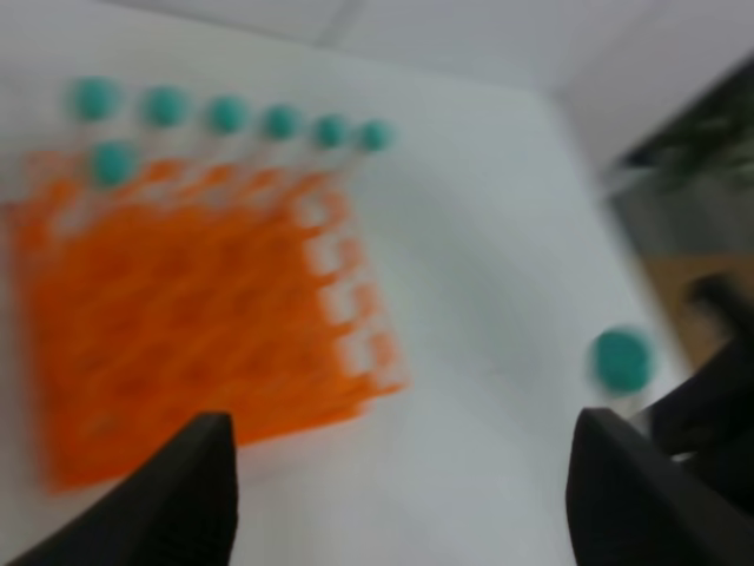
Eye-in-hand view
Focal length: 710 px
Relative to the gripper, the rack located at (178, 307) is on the left.
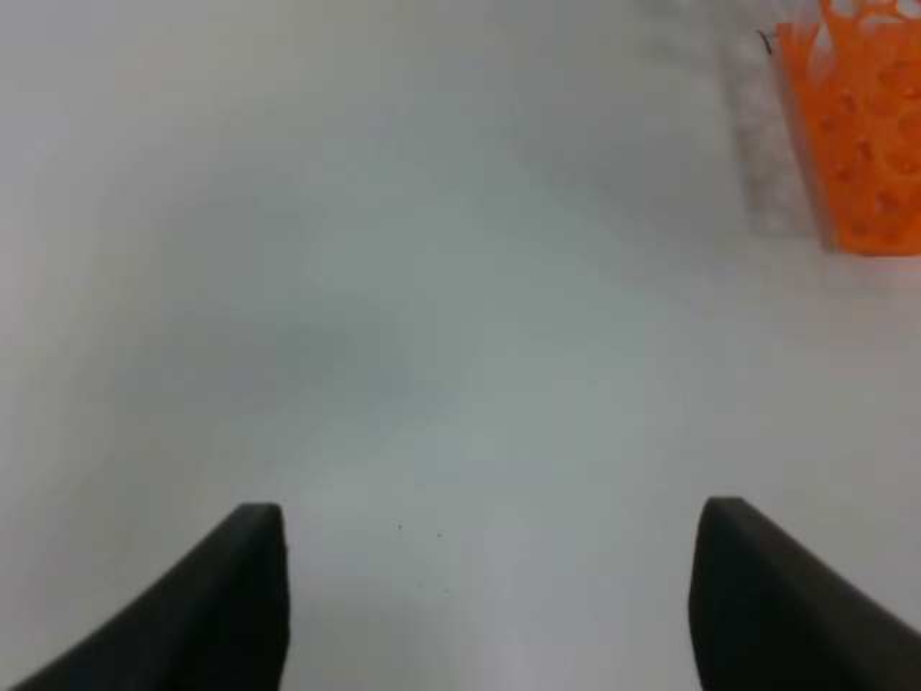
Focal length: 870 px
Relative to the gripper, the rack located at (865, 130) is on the right.
